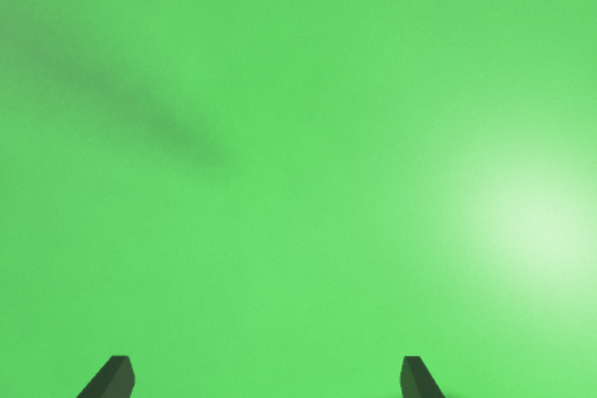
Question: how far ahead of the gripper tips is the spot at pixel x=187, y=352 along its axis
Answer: 72 mm.

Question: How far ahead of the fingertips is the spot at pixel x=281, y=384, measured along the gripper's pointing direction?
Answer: 73 mm.

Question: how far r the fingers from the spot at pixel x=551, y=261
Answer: 159 mm.

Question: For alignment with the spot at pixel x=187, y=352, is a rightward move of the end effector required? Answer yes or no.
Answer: No.

